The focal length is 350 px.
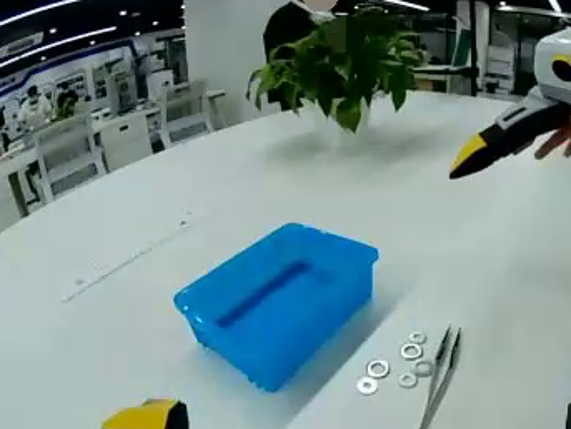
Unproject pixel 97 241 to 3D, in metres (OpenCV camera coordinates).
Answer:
(-0.348, 0.039, 0.575)

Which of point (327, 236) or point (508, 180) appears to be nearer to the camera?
point (327, 236)

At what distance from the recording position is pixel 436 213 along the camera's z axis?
1.598 feet

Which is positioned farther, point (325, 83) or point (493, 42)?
point (493, 42)

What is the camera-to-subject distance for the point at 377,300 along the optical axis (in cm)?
33.9

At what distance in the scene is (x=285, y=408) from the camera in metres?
0.24

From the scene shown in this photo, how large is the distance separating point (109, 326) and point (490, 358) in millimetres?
403

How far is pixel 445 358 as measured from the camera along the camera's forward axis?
0.26 meters

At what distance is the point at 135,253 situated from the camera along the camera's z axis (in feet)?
1.67

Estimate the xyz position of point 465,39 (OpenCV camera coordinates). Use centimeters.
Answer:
(100.1, -110.2, 173.0)

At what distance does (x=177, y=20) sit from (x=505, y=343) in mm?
6167

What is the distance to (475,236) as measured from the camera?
41.4 cm

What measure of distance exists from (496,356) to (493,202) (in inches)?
13.10

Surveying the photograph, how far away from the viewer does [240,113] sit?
127.60 inches

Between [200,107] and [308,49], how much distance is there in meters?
2.42

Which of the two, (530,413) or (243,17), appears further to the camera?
(243,17)

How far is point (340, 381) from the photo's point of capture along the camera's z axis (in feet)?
0.84

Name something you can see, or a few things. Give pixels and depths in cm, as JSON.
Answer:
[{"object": "washers", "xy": [407, 378], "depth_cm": 24.7}]
